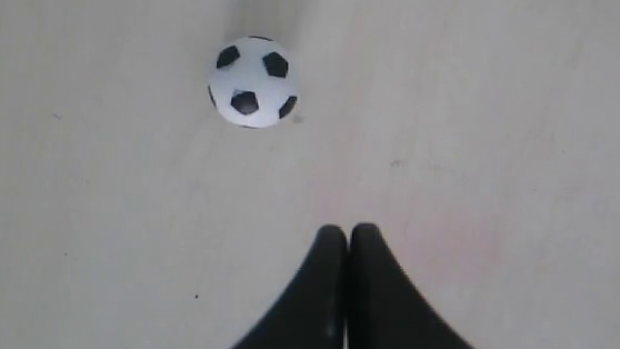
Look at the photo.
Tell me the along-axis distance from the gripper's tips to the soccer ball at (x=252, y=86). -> About 0.084 meters.
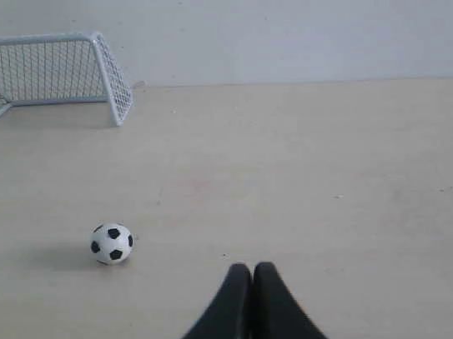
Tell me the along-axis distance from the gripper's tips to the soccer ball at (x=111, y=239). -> About 0.206 meters.
